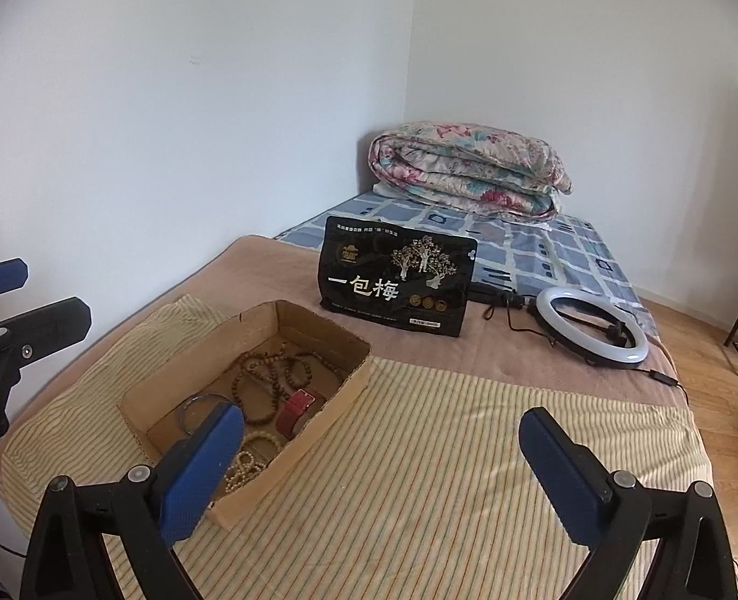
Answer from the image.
Operator: Give me the range from the camera to the spot at column 129, row 283.
(1) 0.12 m
(2) 0.24 m
(3) 0.48 m
(4) 0.06 m
Robot: 3
Operator: the camera and the spot at column 327, row 542 more than 0.1 m apart?
(1) Yes
(2) No
Robot: 1
Operator: What's the camera depth reading for the spot at column 609, row 116?
(1) 0.40 m
(2) 1.09 m
(3) 0.66 m
(4) 0.24 m
Robot: 2
Operator: Which one is more in the foreground, the spot at column 380, row 111 or the spot at column 439, row 509?
(1) the spot at column 439, row 509
(2) the spot at column 380, row 111
Robot: 1
Operator: Of the two, the spot at column 179, row 243 and the spot at column 531, row 391, which is closest to the camera?
(1) the spot at column 531, row 391
(2) the spot at column 179, row 243
Robot: 1
Operator: How far would I have to move to get from the spot at column 129, row 283 to the spot at column 179, row 243 in a straight line?
(1) 0.25 m
(2) 0.46 m
(3) 0.13 m
Robot: 3
